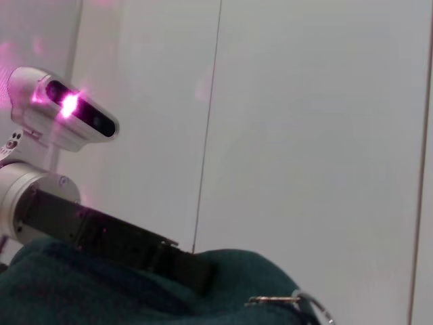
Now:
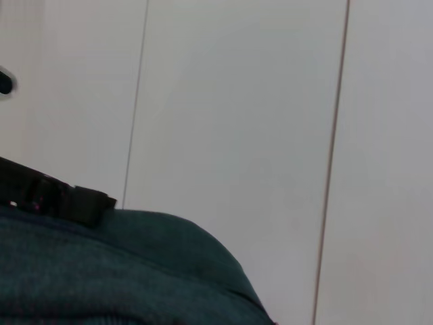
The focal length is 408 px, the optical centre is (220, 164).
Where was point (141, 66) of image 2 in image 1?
[212, 93]
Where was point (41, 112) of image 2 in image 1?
[117, 139]
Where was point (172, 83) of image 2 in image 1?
[244, 109]
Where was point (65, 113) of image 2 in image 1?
[140, 140]
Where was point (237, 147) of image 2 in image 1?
[315, 173]
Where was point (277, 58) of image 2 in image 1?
[357, 81]
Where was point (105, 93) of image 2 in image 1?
[177, 120]
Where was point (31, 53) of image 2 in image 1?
[107, 84]
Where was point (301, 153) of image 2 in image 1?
[387, 180]
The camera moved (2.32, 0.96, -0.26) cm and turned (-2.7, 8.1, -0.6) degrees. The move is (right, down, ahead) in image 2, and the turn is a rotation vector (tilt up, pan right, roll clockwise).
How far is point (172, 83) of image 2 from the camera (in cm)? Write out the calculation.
In image 1: (244, 109)
Lens distortion: small
Corrected for the turn = (244, 109) rotated by (2.7, -8.1, 0.6) degrees = (187, 89)
Disparity in x = 187 - 172 = 15 px
Pixels from centre = 187 - 220 = -33 px
Depth = (focal length * move right - pixels from centre * move ahead) / disparity = (408 * 2.32 - (-33) * (-0.26)) / 15 = (946.56 - 8.58) / 15 = 937.98 / 15 = 62.5 cm
